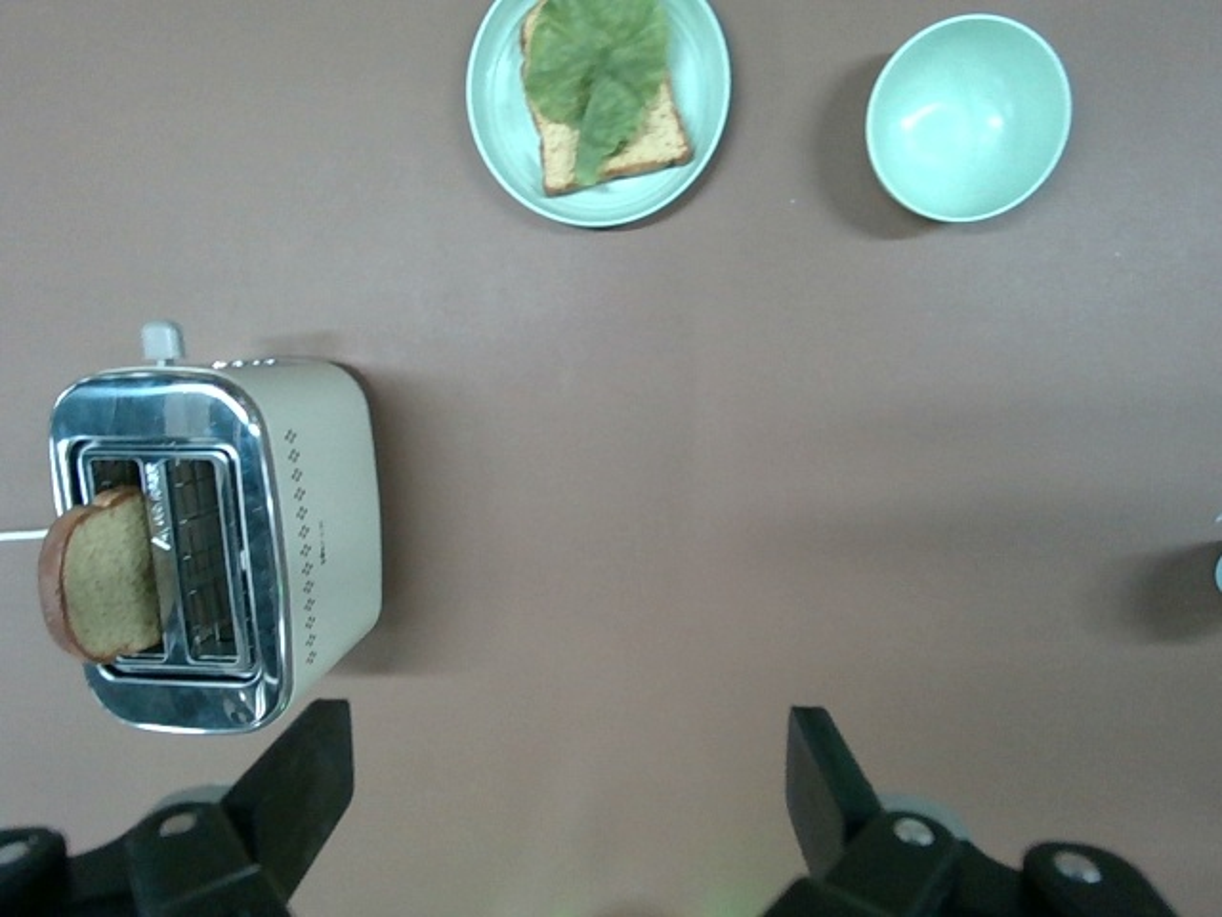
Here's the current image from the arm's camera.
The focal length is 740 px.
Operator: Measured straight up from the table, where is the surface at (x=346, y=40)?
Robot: 0.0 centimeters.
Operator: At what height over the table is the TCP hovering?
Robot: 44.2 centimeters.
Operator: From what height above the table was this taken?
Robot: 59.3 centimeters.
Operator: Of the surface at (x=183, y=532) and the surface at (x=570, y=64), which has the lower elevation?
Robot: The surface at (x=570, y=64).
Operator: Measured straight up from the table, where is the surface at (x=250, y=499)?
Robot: 18.0 centimeters.
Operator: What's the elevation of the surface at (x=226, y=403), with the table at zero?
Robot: 18.2 centimeters.
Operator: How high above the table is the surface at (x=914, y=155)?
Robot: 1.9 centimeters.
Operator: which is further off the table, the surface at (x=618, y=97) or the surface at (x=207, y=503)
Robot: The surface at (x=207, y=503).
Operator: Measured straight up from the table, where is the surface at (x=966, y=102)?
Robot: 1.9 centimeters.
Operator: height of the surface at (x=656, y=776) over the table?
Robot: 0.0 centimeters.
